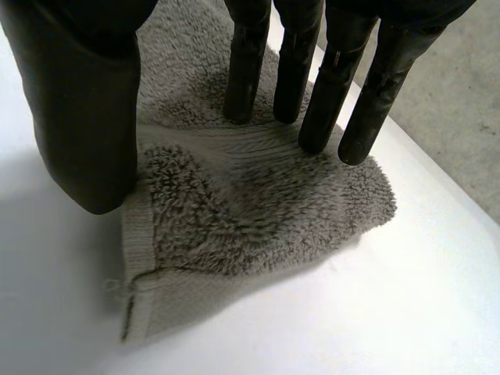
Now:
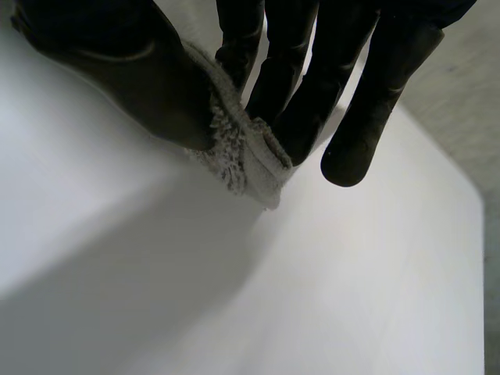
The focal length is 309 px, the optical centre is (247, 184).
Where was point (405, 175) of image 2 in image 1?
[470, 228]
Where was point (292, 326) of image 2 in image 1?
out of view
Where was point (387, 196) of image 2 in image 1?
[472, 250]
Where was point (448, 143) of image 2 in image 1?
[484, 198]
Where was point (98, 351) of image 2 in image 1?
out of view
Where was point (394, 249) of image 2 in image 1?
out of view
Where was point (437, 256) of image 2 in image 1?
out of view
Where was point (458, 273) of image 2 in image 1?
out of view
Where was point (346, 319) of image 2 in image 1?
out of view
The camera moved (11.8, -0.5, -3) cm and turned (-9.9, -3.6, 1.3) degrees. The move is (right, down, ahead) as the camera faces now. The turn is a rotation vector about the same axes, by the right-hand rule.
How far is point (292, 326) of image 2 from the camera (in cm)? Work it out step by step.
Match in image 1: out of view, so can't triangulate
Depth by eye ≈ 21.5 cm
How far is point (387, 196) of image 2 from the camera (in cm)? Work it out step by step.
Match in image 1: (472, 250)
Lens distortion: small
Corrected for the turn = (472, 250) rotated by (9.9, 3.6, -1.3) degrees = (499, 192)
Parallax in x = 499 - 387 = 112 px
Pixels from centre = 499 - 247 = 252 px
Depth = (focal length · move right - pixels from centre · move ahead) / parallax = (309 · 11.8 - 252 · (-3)) / 112 = (3646.2 - (-756)) / 112 = 4402.2 / 112 = 39.3 cm
